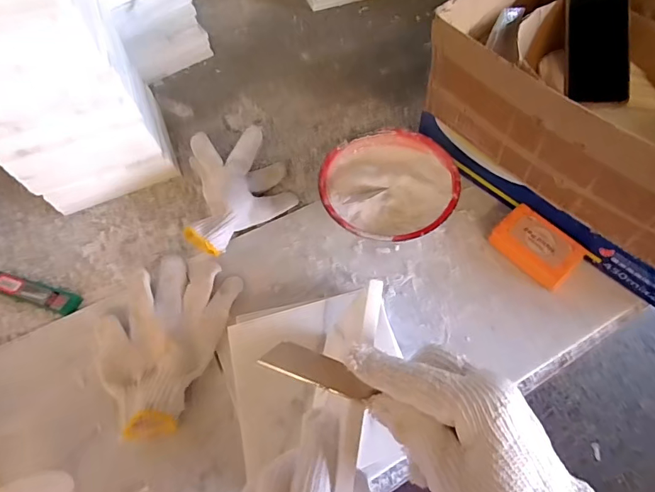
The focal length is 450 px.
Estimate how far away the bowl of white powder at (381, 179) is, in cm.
56.1
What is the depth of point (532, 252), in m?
0.513
